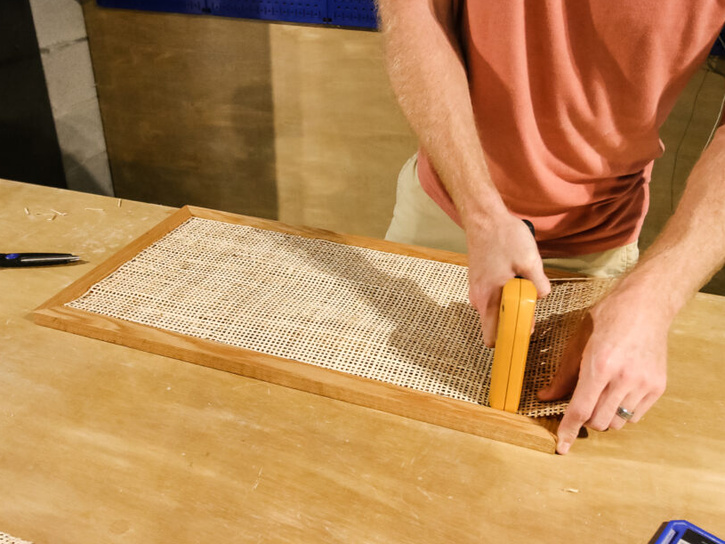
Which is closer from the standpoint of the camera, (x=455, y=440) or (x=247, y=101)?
(x=455, y=440)

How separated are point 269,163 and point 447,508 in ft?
7.20

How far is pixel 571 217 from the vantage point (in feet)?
3.84

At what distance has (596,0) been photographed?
95 cm

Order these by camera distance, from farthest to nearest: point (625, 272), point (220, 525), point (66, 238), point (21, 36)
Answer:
point (21, 36) > point (66, 238) > point (625, 272) > point (220, 525)

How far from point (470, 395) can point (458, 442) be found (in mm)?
69

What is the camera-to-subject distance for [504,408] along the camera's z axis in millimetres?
746

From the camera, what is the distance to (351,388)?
2.54 feet

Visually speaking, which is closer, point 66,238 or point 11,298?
point 11,298

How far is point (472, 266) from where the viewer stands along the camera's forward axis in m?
0.86

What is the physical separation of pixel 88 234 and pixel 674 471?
3.33 ft

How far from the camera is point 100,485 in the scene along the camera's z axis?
0.66 meters

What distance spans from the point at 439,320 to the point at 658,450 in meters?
0.33

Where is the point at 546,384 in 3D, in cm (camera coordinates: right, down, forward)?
(24, 15, 80)

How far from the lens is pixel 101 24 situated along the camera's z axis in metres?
2.60

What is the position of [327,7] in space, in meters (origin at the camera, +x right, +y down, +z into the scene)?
(-0.13, -0.97, 2.28)

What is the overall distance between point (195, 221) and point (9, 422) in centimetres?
53

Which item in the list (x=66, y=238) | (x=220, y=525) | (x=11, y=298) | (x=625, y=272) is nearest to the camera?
(x=220, y=525)

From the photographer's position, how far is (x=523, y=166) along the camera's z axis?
1107mm

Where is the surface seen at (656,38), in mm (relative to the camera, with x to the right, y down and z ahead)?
(457, -362, 948)

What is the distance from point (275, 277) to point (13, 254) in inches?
17.8

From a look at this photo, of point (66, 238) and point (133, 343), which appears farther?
point (66, 238)

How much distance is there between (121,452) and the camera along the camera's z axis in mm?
700
